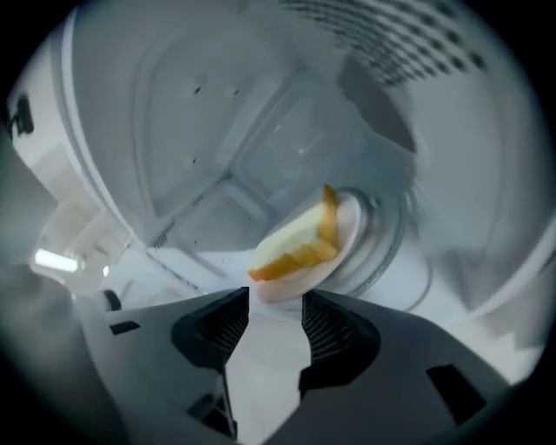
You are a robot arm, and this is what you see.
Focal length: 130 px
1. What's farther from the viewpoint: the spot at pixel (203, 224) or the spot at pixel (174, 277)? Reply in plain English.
For the spot at pixel (203, 224) versus the spot at pixel (174, 277), the deeper object is the spot at pixel (203, 224).
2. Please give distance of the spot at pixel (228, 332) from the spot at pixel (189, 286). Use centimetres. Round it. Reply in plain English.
The Euclidean distance from the spot at pixel (228, 332) to the spot at pixel (189, 286) measures 17 cm.
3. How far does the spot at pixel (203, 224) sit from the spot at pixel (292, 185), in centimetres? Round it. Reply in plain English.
From the spot at pixel (292, 185) to the spot at pixel (203, 224) it is 21 cm.
